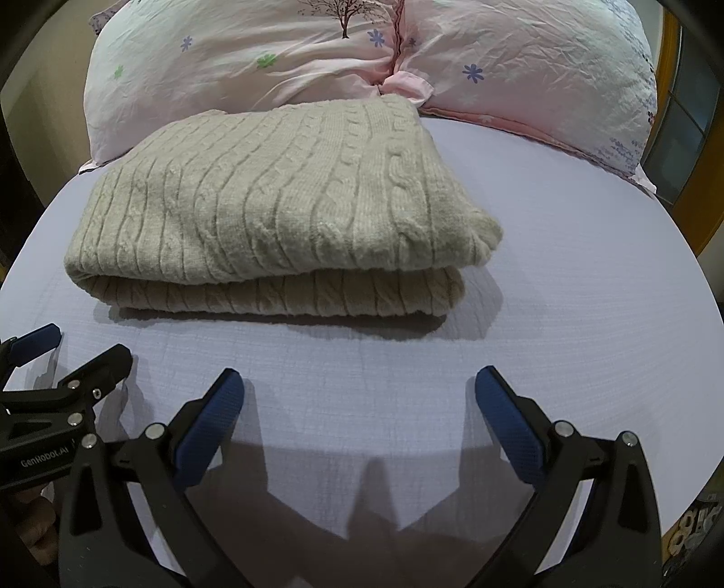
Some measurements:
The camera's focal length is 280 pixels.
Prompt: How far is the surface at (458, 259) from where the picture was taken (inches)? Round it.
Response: approximately 4 in

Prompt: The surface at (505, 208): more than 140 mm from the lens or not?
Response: yep

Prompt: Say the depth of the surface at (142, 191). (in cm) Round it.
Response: approximately 11 cm

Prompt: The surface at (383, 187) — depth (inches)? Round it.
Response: approximately 4 in

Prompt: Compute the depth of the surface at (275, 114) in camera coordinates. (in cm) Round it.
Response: approximately 16 cm

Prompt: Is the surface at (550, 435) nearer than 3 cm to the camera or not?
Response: nope

